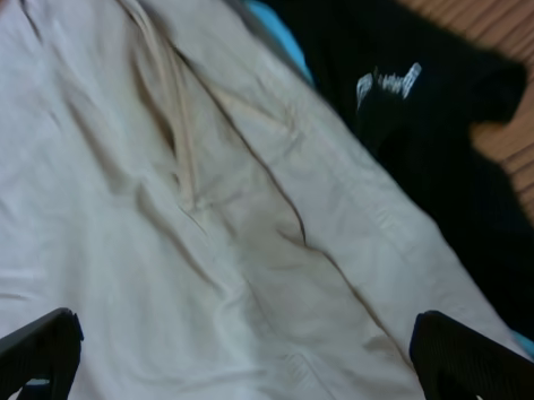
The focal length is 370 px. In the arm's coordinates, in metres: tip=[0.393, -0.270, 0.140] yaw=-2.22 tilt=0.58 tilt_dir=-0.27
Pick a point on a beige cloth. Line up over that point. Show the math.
Beige cloth: at (166, 198)
Going straight down, the gripper lands at: (291, 282)
Offset right in the image ≈ -0.065 m
Offset up in the image ≈ 0.043 m
Image right, in the arm's axes = (cos(yaw), sin(yaw)) = (cos(-2.22), sin(-2.22)) = (-0.605, -0.797)
Image up, in the arm's axes = (-sin(yaw), cos(yaw)) = (0.797, -0.605)
Move = offset right * image right + offset up * image up = -0.065 * (-0.605, -0.797) + 0.043 * (0.797, -0.605) = (0.074, 0.026) m
New position = tip + move = (0.393, -0.270) + (0.074, 0.026) = (0.467, -0.244) m
Length of the move = sqrt(0.074^2 + 0.026^2) = 0.078 m
Lined up before the move (within 0.02 m)? 0.078 >= 0.02, so no
